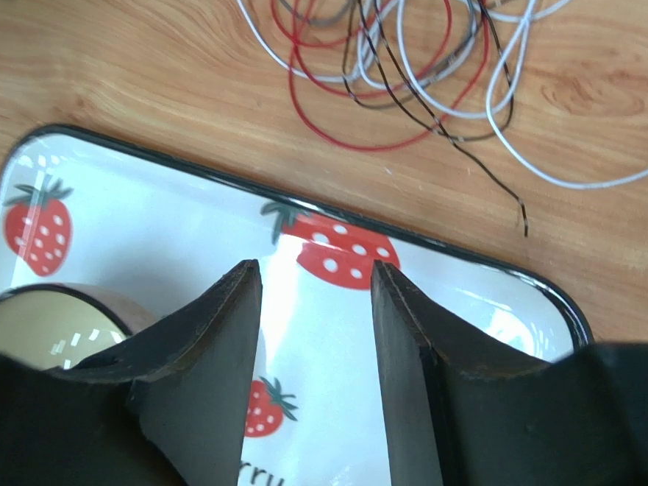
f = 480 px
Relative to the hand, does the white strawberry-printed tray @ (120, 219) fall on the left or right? left
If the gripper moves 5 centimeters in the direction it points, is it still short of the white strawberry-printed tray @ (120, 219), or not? yes
